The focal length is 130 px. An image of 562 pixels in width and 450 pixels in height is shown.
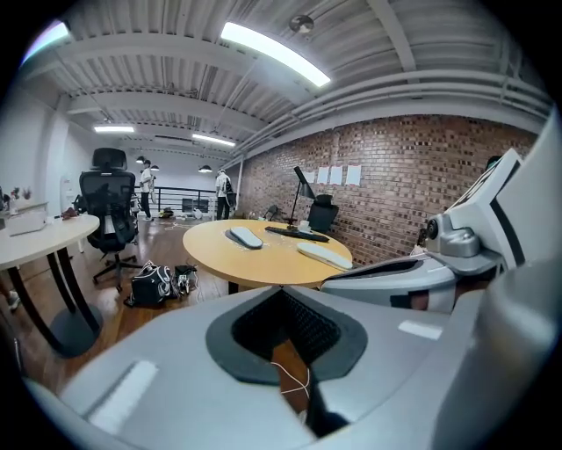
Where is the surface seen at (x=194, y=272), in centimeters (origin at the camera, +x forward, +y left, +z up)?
(141.4, 104.6, -60.6)

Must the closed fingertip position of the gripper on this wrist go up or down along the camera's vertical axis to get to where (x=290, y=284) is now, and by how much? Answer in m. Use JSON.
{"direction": "down", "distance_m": 0.137}

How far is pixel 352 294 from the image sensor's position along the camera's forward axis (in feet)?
0.267

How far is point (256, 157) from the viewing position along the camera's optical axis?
14.106 ft

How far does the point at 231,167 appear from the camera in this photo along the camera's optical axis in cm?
578.4

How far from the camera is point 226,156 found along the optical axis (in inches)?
202.62

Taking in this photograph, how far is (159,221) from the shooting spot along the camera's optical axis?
3.124 meters

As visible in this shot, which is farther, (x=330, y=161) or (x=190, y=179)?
(x=190, y=179)

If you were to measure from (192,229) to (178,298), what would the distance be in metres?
0.838

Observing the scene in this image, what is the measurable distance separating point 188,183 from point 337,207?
554.7 cm

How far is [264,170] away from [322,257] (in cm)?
377.3

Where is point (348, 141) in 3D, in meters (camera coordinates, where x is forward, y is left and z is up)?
(1.805, -1.111, 1.313)

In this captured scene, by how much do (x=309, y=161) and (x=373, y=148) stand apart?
123.1 centimetres

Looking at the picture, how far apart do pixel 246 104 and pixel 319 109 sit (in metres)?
1.728

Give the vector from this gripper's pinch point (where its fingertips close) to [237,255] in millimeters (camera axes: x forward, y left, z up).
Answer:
(410, 180, -79)

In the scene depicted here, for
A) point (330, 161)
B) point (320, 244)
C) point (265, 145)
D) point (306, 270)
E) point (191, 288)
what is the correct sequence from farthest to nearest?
point (265, 145) → point (330, 161) → point (191, 288) → point (320, 244) → point (306, 270)

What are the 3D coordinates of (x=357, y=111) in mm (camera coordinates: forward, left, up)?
(1586, -1280, 1830)

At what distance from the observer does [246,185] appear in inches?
193.79

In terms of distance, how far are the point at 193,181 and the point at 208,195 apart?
3.013ft

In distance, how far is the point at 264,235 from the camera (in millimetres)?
820

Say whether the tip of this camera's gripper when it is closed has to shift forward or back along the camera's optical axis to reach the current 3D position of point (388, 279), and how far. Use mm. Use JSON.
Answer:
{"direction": "back", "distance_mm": 41}

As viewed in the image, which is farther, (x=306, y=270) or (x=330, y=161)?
(x=330, y=161)

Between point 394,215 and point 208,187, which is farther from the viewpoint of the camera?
point 208,187

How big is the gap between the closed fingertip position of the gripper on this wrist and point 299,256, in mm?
506

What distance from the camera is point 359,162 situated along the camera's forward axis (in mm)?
1691

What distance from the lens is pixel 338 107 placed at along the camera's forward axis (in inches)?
62.84

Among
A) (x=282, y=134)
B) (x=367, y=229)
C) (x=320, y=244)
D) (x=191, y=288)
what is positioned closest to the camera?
(x=320, y=244)
